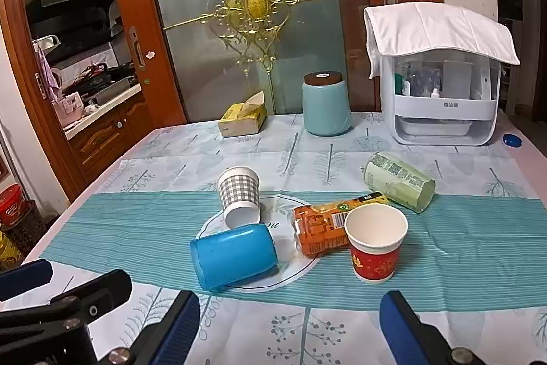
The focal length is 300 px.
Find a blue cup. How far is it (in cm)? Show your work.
Pixel: (230, 256)
Opposite edges: (194, 268), (272, 242)
Apparent span = √((272 - 194)² + (268 - 242)²) = 82 px
True span ≈ 10.1 cm
Distance from the camera = focal length × true span / apparent span = 300 × 10.1 / 82 = 37.0 cm
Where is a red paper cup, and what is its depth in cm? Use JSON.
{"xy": [377, 227], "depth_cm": 32.3}
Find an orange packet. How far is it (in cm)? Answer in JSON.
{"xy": [319, 232], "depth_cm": 36.1}
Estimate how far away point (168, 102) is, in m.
0.870
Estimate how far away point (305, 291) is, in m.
0.355
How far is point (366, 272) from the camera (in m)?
0.335
